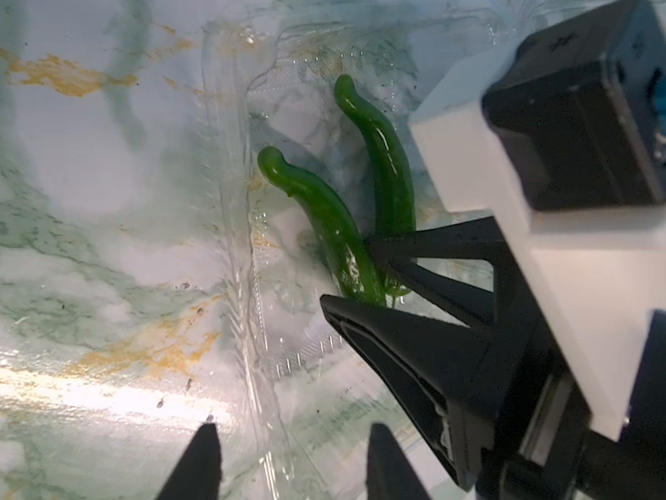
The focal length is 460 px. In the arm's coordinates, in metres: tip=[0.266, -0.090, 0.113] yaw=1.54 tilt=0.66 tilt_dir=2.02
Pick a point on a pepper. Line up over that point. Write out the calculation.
Pepper: pixel (347, 255)
Where the gripper would land: (135, 287)
Offset right in the image ≈ 0.092 m
Offset up in the image ≈ 0.000 m
Image right, in the arm's axes = (cos(yaw), sin(yaw)) = (cos(1.54), sin(1.54)) = (0.031, 1.000)
Image up, in the arm's axes = (-sin(yaw), cos(yaw)) = (-1.000, 0.031)
Move = offset right * image right + offset up * image up = 0.092 * (0.031, 1.000) + 0.000 * (-1.000, 0.031) = (0.003, 0.092) m
Target = tip + move = (0.266, -0.090) + (0.003, 0.092) = (0.269, 0.002) m
Length of the move = sqrt(0.003^2 + 0.092^2) = 0.092 m
Already lined up (within 0.02 m)? 0.092 >= 0.02, so no
